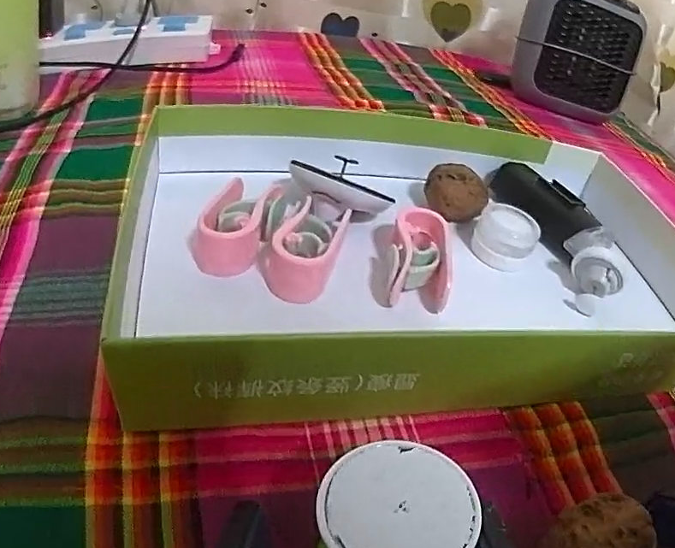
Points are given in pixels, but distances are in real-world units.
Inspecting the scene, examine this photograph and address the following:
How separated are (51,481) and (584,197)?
0.299m

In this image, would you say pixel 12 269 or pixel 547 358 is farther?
pixel 12 269

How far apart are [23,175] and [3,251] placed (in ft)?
0.209

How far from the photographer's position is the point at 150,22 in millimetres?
397

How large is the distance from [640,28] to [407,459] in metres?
0.469

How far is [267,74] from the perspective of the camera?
37.7 centimetres

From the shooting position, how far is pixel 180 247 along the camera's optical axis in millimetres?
196

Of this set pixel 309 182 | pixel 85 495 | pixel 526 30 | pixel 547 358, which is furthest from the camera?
pixel 526 30

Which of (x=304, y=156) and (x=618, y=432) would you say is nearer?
(x=618, y=432)

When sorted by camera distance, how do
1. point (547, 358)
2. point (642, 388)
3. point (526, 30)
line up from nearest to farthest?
point (547, 358), point (642, 388), point (526, 30)

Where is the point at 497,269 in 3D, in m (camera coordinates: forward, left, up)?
(0.219, -0.068, 0.003)

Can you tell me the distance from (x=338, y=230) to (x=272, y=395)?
3.01 inches

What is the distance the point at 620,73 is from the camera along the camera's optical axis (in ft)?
1.357

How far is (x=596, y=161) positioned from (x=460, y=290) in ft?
0.476

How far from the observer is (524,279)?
0.716 feet

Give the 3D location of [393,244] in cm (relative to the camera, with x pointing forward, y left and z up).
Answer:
(20.3, -2.2, 1.2)

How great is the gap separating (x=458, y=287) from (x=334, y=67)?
28.4 cm

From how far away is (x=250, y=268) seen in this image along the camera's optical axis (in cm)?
19.1

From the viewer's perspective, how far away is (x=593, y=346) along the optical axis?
5.61 inches

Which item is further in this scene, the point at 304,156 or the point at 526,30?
the point at 526,30

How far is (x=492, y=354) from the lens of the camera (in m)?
0.136

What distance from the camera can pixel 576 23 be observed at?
15.45 inches

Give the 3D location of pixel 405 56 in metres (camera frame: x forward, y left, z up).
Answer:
(0.490, -0.063, 0.218)
